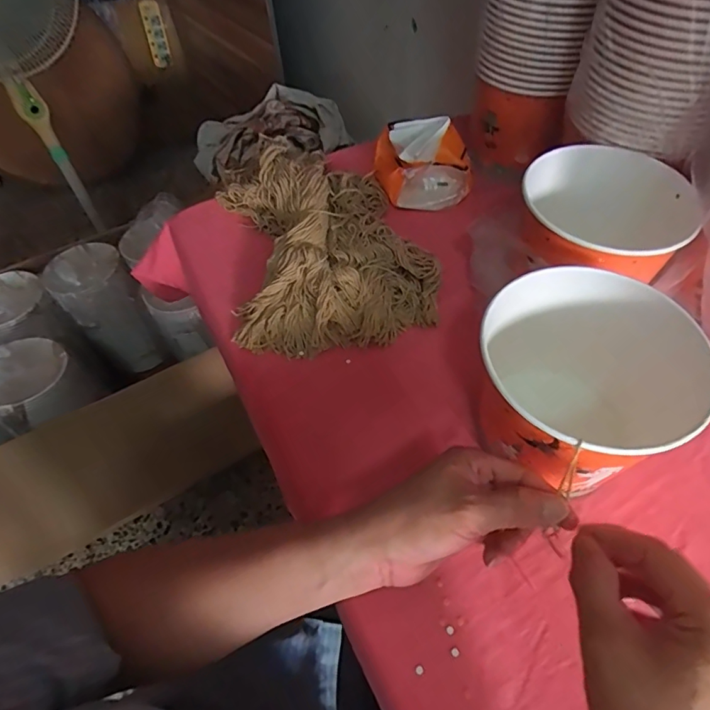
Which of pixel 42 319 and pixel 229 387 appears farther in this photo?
pixel 42 319

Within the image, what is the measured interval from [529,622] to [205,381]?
26.57 inches

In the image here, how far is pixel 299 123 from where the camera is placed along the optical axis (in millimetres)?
1146

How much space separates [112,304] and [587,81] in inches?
39.69

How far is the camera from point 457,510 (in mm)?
295

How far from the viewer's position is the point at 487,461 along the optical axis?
13.04 inches

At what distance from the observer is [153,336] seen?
1198 millimetres

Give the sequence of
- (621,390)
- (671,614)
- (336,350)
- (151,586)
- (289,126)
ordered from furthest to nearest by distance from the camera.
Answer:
1. (289,126)
2. (336,350)
3. (621,390)
4. (151,586)
5. (671,614)

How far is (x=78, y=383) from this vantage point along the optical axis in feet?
3.029

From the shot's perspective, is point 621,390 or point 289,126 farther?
point 289,126

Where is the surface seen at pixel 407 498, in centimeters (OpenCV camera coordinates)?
(3.5, 9.6, 31.2)

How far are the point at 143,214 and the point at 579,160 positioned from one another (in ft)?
3.231

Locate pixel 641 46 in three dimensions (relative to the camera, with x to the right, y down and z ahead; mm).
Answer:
(261, -282, 411)

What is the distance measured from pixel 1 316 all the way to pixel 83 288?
0.160m

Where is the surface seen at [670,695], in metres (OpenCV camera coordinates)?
(0.140, 0.151, 0.204)

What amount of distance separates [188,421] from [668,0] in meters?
0.860

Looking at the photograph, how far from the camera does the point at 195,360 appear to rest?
2.859 feet

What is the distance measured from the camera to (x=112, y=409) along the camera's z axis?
0.844 meters

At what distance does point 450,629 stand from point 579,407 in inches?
9.24

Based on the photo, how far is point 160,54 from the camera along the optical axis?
197.0cm

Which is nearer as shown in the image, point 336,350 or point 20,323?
point 336,350

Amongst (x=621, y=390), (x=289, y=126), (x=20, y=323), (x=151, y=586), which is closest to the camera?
(x=151, y=586)

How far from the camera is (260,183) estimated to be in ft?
2.100
